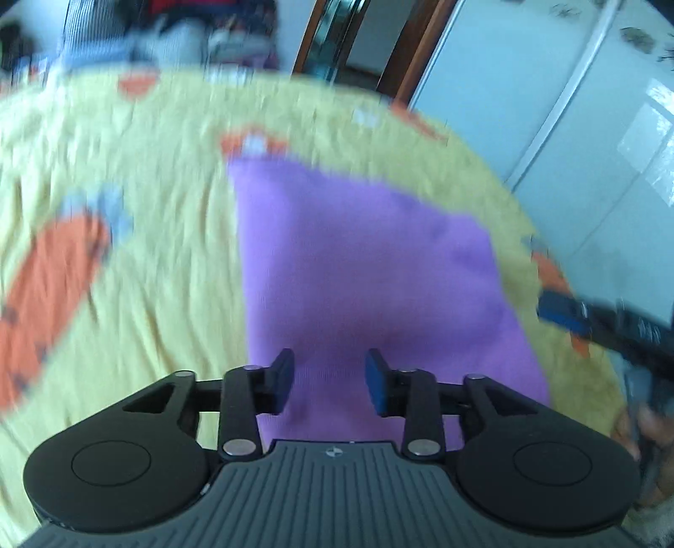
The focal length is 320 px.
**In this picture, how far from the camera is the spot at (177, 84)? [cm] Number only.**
42.7

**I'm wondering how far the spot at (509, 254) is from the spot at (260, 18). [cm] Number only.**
200.7

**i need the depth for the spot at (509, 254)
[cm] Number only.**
37.1

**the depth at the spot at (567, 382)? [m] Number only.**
0.255

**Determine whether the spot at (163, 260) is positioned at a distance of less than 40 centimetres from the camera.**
yes

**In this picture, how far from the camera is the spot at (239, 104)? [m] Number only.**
0.420

